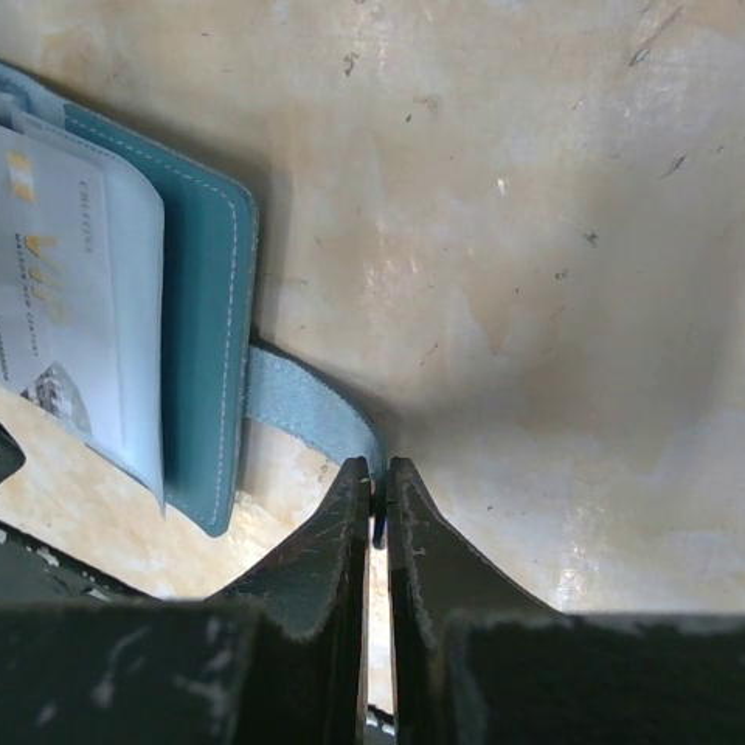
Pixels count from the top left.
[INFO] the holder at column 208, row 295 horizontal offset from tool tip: Left: 4.1 centimetres.
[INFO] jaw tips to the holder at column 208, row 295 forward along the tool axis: 3.5 centimetres.
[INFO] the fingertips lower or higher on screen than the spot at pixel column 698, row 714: Higher.
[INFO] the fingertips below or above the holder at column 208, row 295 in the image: Below.
